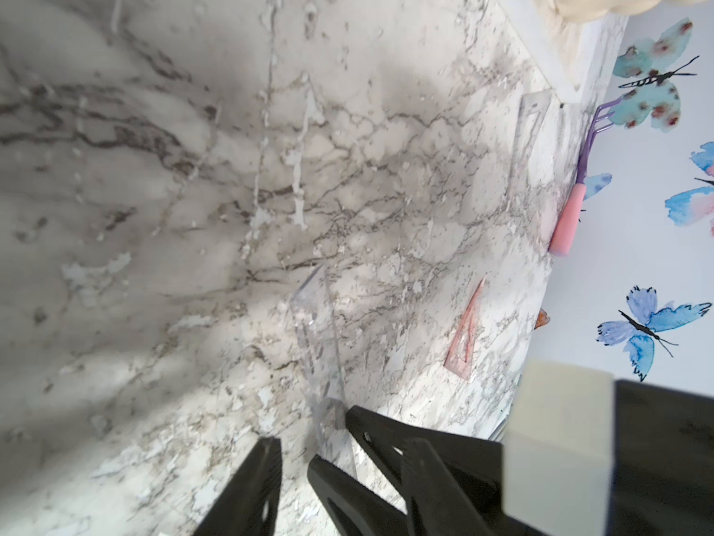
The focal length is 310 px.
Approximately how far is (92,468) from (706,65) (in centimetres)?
78.2

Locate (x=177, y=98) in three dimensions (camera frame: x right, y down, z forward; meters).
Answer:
(-0.046, -0.041, 0.079)

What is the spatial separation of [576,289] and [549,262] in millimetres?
84

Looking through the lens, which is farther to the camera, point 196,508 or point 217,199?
point 196,508

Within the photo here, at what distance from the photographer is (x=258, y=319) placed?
11.5cm

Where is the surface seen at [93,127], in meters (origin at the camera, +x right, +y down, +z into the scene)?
(-0.059, -0.029, 0.068)

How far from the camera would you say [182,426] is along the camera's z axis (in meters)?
0.10

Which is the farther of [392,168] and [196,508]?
[392,168]

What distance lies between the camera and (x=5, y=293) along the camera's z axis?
0.205ft

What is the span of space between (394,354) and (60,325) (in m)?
0.17

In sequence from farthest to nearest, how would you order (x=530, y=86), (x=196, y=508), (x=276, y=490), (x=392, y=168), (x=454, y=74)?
(x=530, y=86) > (x=454, y=74) > (x=392, y=168) > (x=196, y=508) > (x=276, y=490)

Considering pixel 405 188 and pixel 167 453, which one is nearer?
pixel 167 453

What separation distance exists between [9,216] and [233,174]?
0.05 m

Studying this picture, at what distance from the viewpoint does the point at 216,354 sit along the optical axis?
10.5cm

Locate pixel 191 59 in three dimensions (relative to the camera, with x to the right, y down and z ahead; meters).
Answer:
(-0.043, -0.050, 0.079)

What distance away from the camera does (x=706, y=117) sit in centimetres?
49.0

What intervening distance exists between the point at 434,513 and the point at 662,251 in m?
0.65

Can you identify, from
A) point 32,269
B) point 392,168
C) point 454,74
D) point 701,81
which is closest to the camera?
point 32,269

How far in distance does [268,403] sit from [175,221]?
80 millimetres

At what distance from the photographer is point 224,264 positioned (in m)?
0.10

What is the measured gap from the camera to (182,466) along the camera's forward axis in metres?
0.10

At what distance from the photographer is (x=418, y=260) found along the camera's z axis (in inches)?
7.81

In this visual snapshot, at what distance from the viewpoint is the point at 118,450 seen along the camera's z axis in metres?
0.09
